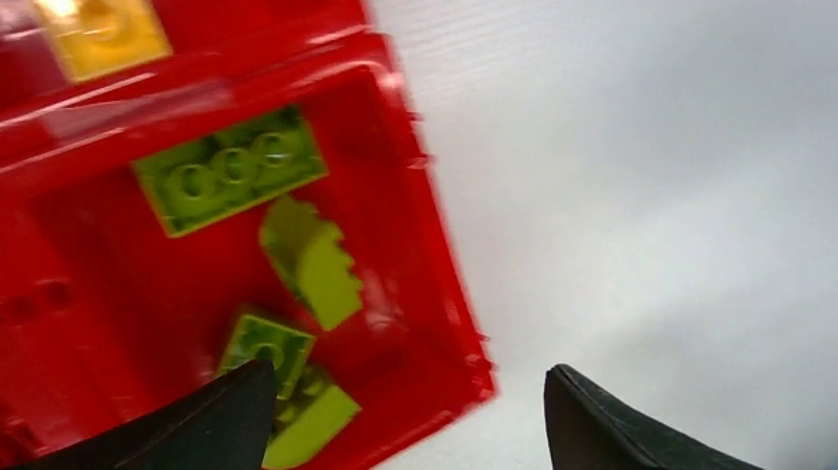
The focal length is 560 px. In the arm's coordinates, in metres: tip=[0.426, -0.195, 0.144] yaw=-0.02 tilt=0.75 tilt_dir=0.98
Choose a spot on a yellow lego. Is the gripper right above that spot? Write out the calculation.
Yellow lego: pixel (98, 17)
Going straight down, the gripper lands at: (321, 304)
Gap right in the image ≈ -0.064 m
Gap up in the image ≈ 0.100 m
Image right, in the arm's axes = (cos(yaw), sin(yaw)) = (cos(-0.02), sin(-0.02)) = (1.000, -0.020)
Image up, in the arm's axes = (-sin(yaw), cos(yaw)) = (0.020, 1.000)
Move = gap right × image right + gap up × image up = -0.064 × (1.000, -0.020) + 0.100 × (0.020, 1.000) = (-0.062, 0.101) m
Target = tip + move = (0.426, -0.195) + (-0.062, 0.101) = (0.364, -0.094) m
Distance to move = √((-0.062)² + 0.101²) = 0.119 m
Lined up (within 0.02 m)? 0.119 ≥ 0.02, so no
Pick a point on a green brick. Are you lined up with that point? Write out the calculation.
Green brick: pixel (212, 178)
Going straight down, the gripper lands at: (321, 304)
Gap right in the image ≈ -0.035 m
Gap up in the image ≈ 0.048 m
Image right, in the arm's axes = (cos(yaw), sin(yaw)) = (cos(-0.02), sin(-0.02)) = (1.000, -0.020)
Image up, in the arm's axes = (-sin(yaw), cos(yaw)) = (0.020, 1.000)
Move = gap right × image right + gap up × image up = -0.035 × (1.000, -0.020) + 0.048 × (0.020, 1.000) = (-0.034, 0.049) m
Target = tip + move = (0.426, -0.195) + (-0.034, 0.049) = (0.392, -0.146) m
Distance to move = √((-0.034)² + 0.049²) = 0.060 m
Lined up (within 0.02 m)? 0.060 ≥ 0.02, so no
